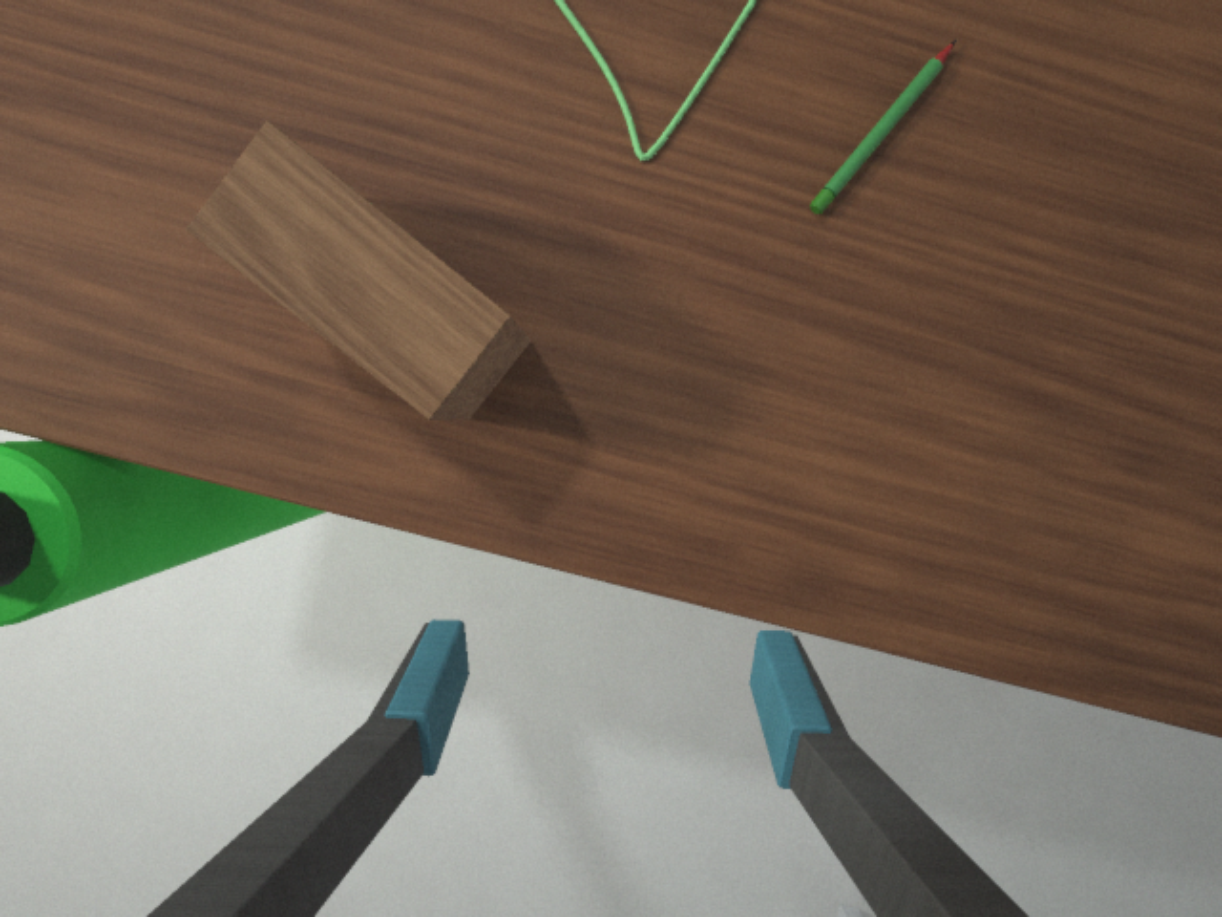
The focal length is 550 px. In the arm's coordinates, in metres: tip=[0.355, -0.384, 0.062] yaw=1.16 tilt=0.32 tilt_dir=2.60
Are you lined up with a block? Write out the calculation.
Block: at (358, 279)
Where the gripper would land: (601, 530)
Offset right in the image ≈ -0.098 m
Offset up in the image ≈ 0.109 m
Image right, in the arm's axes = (cos(yaw), sin(yaw)) = (cos(1.16), sin(1.16)) = (0.399, 0.917)
Image up, in the arm's axes = (-sin(yaw), cos(yaw)) = (-0.917, 0.399)
Move = offset right × image right + offset up × image up = -0.098 × (0.399, 0.917) + 0.109 × (-0.917, 0.399) = (-0.139, -0.046) m
New position = tip + move = (0.355, -0.384) + (-0.139, -0.046) = (0.216, -0.430) m
Distance to move = √((-0.139)² + (-0.046)²) = 0.146 m
Lined up (within 0.02 m)? 0.146 ≥ 0.02, so no
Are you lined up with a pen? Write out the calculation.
Pen: at (879, 130)
Where the gripper would land: (601, 530)
Offset right in the image ≈ 0.132 m
Offset up in the image ≈ 0.206 m
Image right, in the arm's axes = (cos(yaw), sin(yaw)) = (cos(1.16), sin(1.16)) = (0.399, 0.917)
Image up, in the arm's axes = (-sin(yaw), cos(yaw)) = (-0.917, 0.399)
Move = offset right × image right + offset up × image up = 0.132 × (0.399, 0.917) + 0.206 × (-0.917, 0.399) = (-0.136, 0.203) m
New position = tip + move = (0.355, -0.384) + (-0.136, 0.203) = (0.219, -0.181) m
Distance to move = √((-0.136)² + 0.203²) = 0.244 m
Lined up (within 0.02 m)? 0.244 ≥ 0.02, so no
